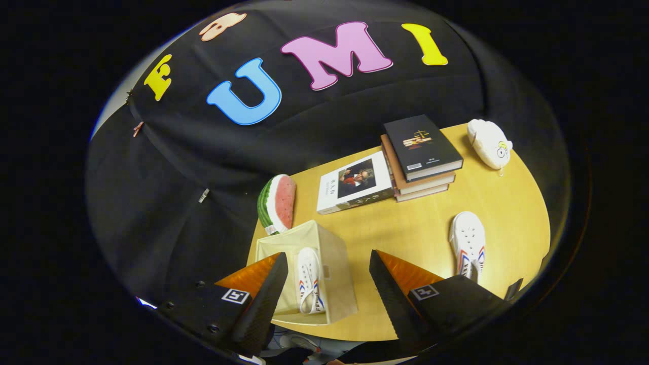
- Compute the depth of the table @ 405,233 in camera coordinates.
A: 28.1 inches B: 16.9 inches
- B
- depth from camera for the open storage box @ 337,253
A: 7.7 inches B: 15.6 inches C: 32.0 inches
- B
- What's the z-distance of the spot at 418,135 from the camera?
A: 18.9 inches B: 28.9 inches C: 44.2 inches D: 12.4 inches
- A
- What's the 3D distance the open storage box @ 337,253 to the table @ 405,233?
A: 8.1 inches B: 4.2 inches
- A
- Pick the farther one: the spot at 304,235 or the spot at 329,89.
A: the spot at 304,235 B: the spot at 329,89
- B
- How far away from the viewer does the spot at 238,275 sit?
A: 6.7 inches B: 12.5 inches C: 3.6 inches
- C
- Which has the larger depth value, the spot at 448,128 or the spot at 424,217?
A: the spot at 448,128 B: the spot at 424,217
- A
- Tell me if the spot at 437,109 is beyond 20 inches from the camera.
A: Yes B: No
- A
